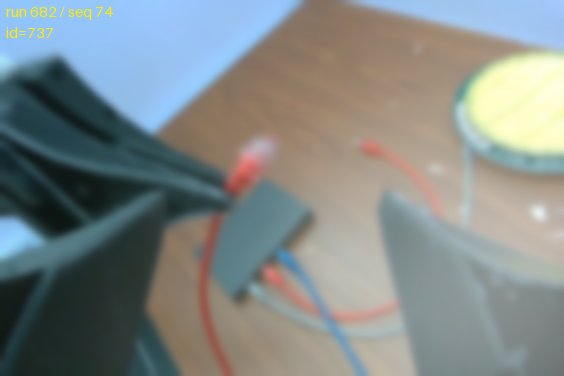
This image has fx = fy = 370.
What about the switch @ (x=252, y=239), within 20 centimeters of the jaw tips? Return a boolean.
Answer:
false
